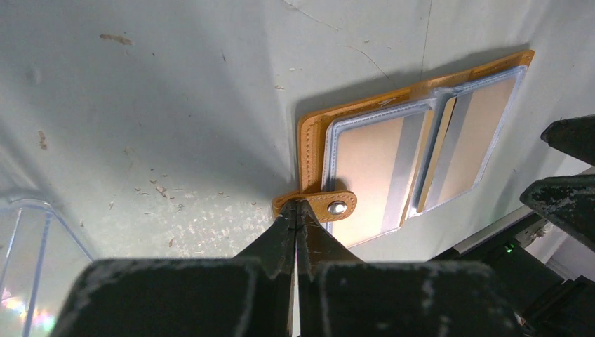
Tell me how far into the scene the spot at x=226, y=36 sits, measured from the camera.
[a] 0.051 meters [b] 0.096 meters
b
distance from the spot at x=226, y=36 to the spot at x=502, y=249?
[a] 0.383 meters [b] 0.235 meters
a
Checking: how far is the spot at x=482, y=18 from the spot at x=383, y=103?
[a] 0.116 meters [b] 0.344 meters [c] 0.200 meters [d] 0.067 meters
d
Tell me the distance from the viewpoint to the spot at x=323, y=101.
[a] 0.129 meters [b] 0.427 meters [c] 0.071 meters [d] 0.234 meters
a
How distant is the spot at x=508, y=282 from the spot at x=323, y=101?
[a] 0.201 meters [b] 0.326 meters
b
